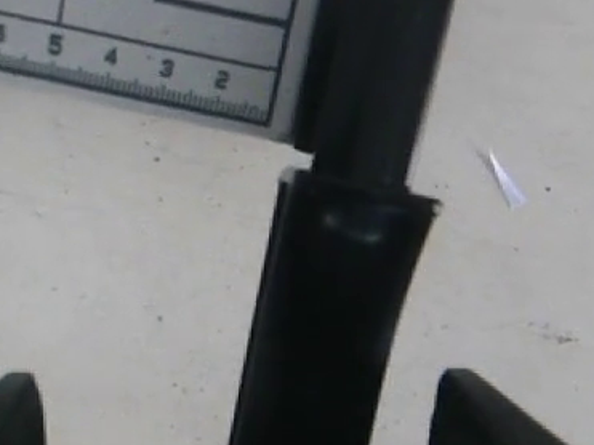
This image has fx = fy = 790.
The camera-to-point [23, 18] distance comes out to 138 mm.
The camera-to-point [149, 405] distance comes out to 193 mm.
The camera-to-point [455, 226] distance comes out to 185 mm.
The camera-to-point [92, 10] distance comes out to 138 mm.
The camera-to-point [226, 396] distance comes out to 192 mm.
